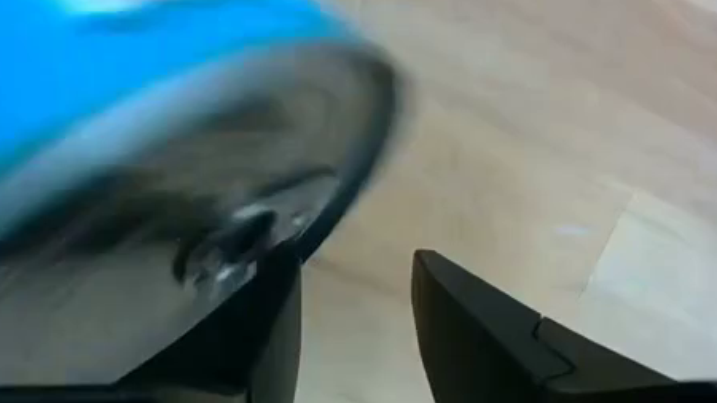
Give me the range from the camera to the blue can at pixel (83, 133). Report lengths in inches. 4.1 in
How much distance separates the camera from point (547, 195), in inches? 5.0 in
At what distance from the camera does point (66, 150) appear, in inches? 4.1 in
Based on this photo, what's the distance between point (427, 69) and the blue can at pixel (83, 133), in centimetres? 7.5 cm
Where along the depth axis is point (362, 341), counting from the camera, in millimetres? 126 mm
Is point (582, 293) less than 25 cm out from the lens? Yes
